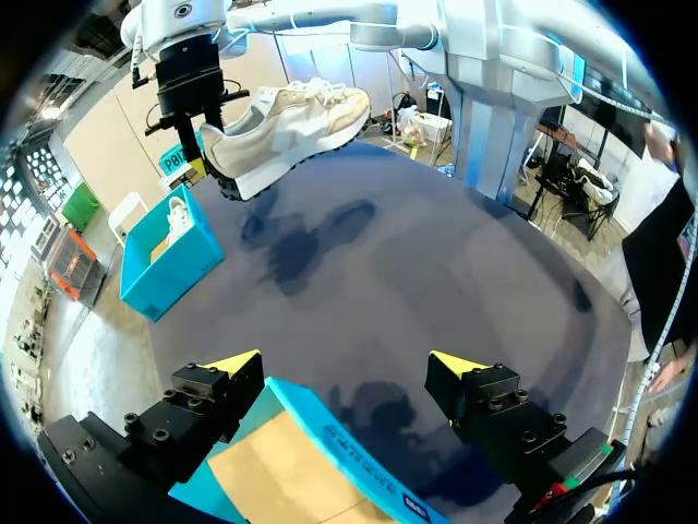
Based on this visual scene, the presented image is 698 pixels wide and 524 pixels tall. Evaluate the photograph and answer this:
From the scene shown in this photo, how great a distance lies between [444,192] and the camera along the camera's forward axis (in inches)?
22.36

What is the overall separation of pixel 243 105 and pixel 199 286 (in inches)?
79.45

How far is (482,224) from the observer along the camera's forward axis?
0.489m

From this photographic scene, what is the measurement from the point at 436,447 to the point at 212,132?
0.539 meters

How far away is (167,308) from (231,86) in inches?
81.86

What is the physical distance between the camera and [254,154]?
25.0cm

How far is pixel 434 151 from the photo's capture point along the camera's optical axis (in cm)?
208.7

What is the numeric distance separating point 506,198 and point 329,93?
3.102 feet

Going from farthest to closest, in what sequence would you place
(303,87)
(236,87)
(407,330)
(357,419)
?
(236,87)
(407,330)
(357,419)
(303,87)

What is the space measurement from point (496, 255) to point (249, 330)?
1.824 ft

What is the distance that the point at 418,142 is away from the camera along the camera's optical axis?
214.8cm

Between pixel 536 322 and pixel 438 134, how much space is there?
2336mm

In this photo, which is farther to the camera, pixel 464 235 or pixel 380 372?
pixel 464 235

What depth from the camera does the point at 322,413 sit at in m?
0.284

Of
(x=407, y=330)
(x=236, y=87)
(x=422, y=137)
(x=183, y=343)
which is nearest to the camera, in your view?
(x=407, y=330)

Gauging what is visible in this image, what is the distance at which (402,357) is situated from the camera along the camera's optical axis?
1.181 feet

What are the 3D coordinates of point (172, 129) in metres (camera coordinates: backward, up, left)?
(-1.437, 1.332, 1.674)

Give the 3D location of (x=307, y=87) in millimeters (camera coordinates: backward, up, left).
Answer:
(-253, 257, 57)

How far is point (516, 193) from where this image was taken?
5.231 ft

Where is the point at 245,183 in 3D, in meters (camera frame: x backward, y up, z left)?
(-0.269, 0.110, 0.132)

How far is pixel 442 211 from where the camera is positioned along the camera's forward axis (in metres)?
0.531

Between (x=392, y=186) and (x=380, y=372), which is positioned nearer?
(x=380, y=372)

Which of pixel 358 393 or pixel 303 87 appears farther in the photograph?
pixel 358 393
